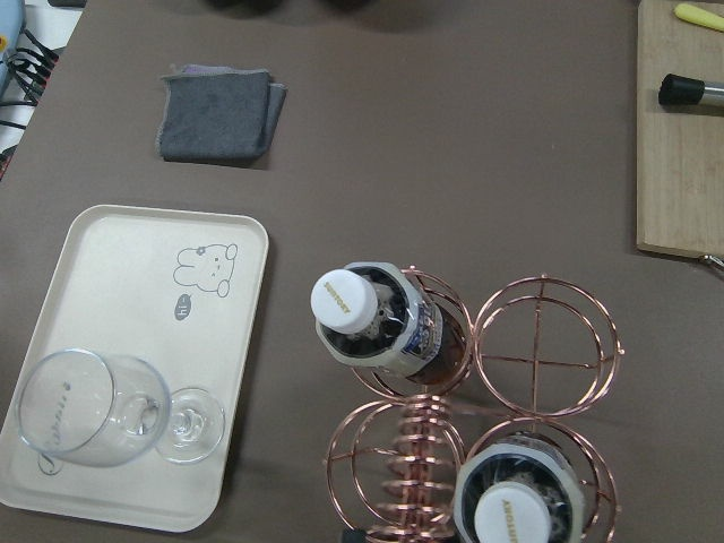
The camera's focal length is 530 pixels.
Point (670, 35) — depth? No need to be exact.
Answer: 61 centimetres
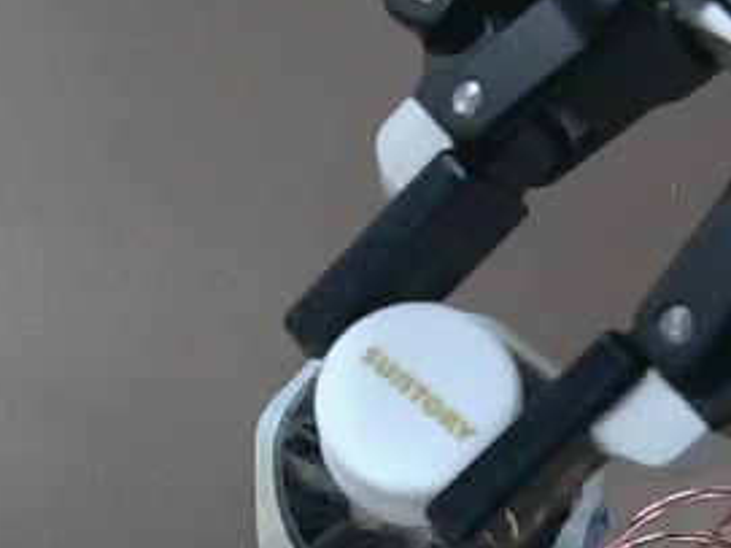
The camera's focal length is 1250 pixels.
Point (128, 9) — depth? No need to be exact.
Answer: 55 centimetres
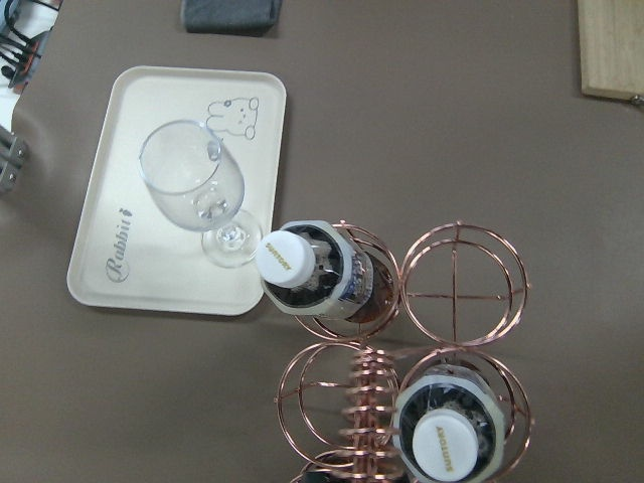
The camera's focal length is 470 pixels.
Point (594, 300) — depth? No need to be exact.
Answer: 50 centimetres
